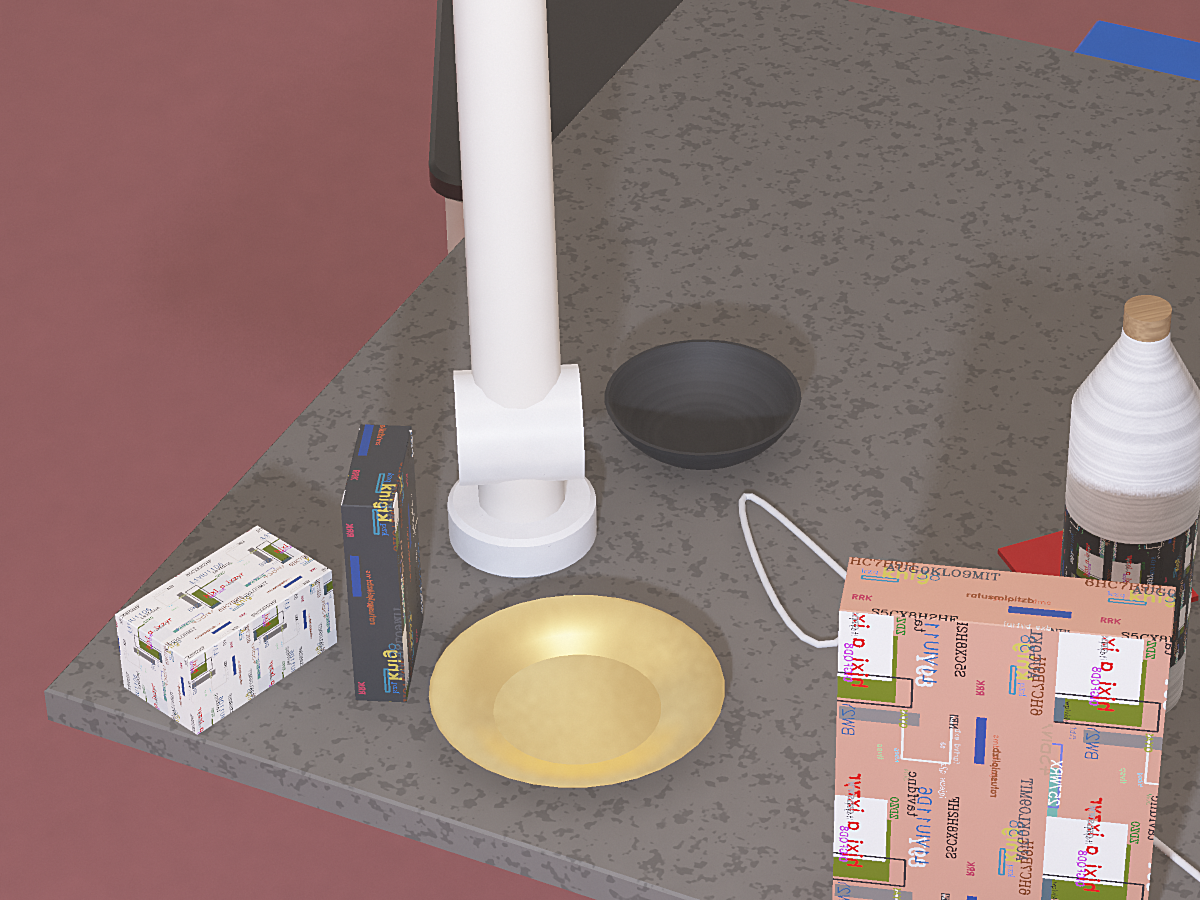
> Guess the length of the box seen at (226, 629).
0.16 metres
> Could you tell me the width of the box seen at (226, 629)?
0.10 metres
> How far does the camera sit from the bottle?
2.43 metres
